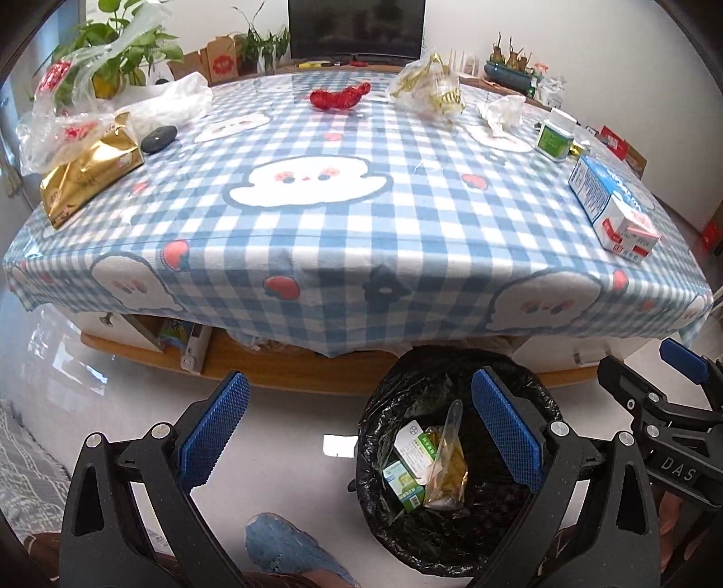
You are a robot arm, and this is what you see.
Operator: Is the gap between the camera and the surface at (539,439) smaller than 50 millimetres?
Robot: No.
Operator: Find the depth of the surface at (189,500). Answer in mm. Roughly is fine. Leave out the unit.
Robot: 44
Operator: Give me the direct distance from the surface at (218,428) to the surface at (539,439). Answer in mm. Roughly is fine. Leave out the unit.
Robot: 104
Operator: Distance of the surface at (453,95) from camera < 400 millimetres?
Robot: Yes.
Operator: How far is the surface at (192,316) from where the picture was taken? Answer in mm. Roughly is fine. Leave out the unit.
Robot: 214
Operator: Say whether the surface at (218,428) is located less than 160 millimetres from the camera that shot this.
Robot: Yes.
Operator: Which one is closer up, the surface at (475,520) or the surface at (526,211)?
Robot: surface at (526,211)
